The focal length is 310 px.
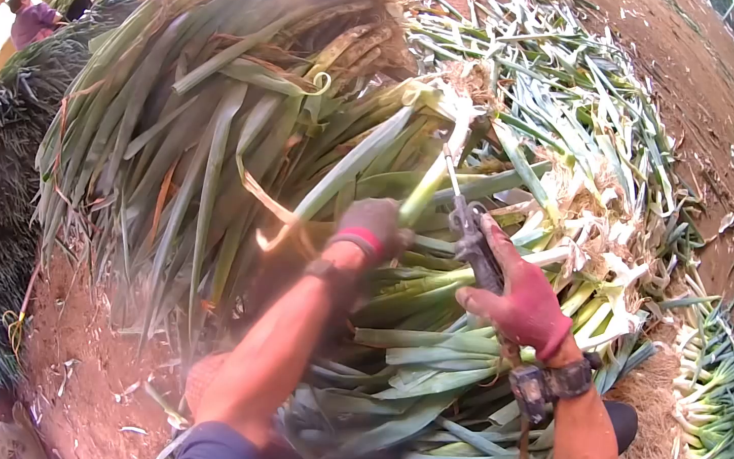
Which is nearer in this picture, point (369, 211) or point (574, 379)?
point (574, 379)

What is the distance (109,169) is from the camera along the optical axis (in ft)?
1.205

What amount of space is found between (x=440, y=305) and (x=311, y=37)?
56.1cm

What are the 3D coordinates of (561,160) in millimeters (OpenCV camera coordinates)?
(408, -148, 549)

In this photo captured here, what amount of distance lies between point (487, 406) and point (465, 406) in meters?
0.043

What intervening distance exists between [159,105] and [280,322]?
1.301 ft

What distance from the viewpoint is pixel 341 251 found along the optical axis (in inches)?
13.61

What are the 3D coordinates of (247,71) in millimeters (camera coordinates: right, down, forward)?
(-184, -251, 417)

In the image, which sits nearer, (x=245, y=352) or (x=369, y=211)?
(x=245, y=352)

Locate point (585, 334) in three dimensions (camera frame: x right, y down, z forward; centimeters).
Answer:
(38.7, 17.8, 42.3)

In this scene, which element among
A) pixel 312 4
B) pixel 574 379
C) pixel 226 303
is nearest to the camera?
pixel 574 379

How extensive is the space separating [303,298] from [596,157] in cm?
70.3

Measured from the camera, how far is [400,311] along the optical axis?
0.459m

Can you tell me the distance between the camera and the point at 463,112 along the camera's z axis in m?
0.515

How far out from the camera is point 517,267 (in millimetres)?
295

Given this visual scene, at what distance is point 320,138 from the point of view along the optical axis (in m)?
0.527

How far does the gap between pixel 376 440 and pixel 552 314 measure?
0.876 feet

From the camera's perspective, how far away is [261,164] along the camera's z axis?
1.362ft

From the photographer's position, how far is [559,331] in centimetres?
25.3

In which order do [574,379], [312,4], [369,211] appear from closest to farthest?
[574,379] → [369,211] → [312,4]

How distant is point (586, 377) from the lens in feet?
0.761

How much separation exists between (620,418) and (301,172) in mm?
743
